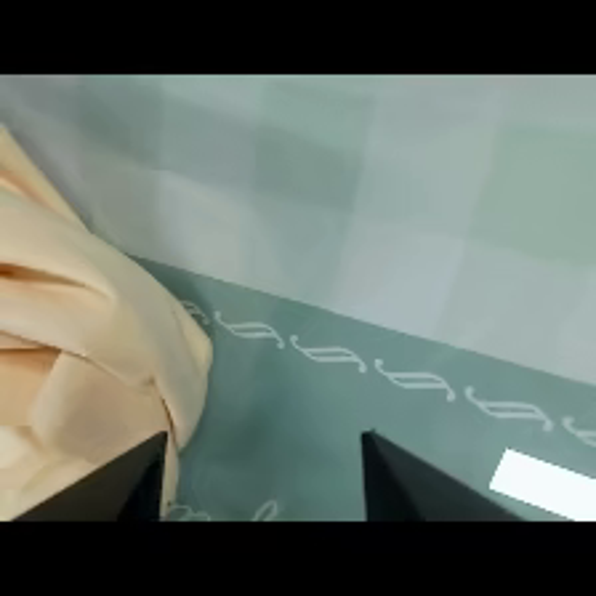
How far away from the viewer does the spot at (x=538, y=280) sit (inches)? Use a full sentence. The spot at (x=538, y=280) is at a depth of 8.4 inches.
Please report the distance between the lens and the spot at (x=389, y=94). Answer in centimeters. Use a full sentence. The depth of the spot at (x=389, y=94) is 20.5 centimeters.
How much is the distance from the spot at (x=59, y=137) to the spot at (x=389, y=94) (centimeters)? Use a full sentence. The vector from the spot at (x=59, y=137) to the spot at (x=389, y=94) has a length of 14.4 centimeters.
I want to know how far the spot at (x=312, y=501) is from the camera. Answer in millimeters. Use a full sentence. The range from the camera to the spot at (x=312, y=501) is 292 millimeters.
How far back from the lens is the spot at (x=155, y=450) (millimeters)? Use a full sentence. The spot at (x=155, y=450) lies at roughly 178 millimeters from the camera.
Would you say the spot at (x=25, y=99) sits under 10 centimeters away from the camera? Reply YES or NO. NO
